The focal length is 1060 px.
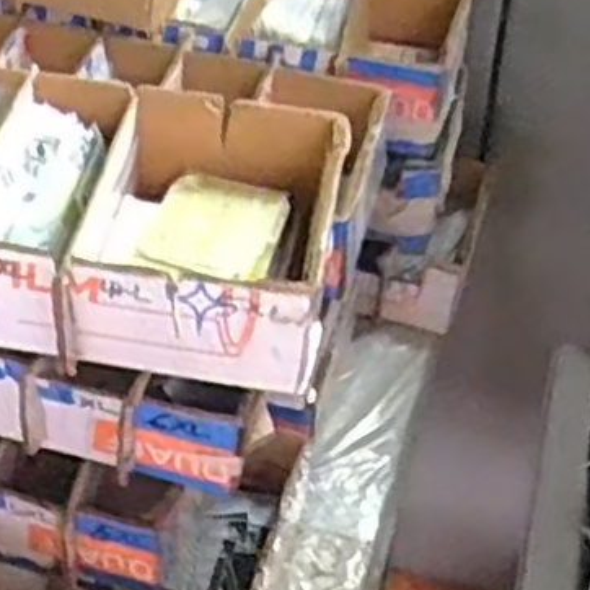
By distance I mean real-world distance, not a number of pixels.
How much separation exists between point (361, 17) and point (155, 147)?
0.340 m

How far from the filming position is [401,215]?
0.867 m

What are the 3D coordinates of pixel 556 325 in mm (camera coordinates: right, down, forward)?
(299, 36, 1225)

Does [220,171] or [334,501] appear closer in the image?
[220,171]

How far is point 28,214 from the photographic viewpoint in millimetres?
582

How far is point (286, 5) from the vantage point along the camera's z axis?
0.879 m

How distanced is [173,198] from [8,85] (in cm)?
12.1

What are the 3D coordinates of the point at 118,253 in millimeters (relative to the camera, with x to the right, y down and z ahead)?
(-98, -23, 591)

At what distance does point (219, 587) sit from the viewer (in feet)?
2.389

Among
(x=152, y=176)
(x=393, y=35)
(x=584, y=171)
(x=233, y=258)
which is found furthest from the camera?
(x=584, y=171)

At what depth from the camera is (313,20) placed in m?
0.868

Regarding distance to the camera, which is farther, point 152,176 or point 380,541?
point 380,541

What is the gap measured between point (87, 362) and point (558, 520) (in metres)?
0.307

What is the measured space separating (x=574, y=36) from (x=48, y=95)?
64.4 centimetres

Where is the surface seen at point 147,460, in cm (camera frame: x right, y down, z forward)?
(-8.6, 9.6, 61.1)

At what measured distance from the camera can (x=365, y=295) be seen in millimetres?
925

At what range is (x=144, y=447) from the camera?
610mm

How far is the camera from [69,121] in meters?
0.637

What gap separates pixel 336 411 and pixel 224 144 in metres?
0.296

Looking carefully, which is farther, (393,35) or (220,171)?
(393,35)

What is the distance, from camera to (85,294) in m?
0.539

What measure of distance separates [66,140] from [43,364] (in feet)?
0.444

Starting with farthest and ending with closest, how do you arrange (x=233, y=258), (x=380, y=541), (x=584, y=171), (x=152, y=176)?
(x=584, y=171) > (x=380, y=541) > (x=152, y=176) > (x=233, y=258)
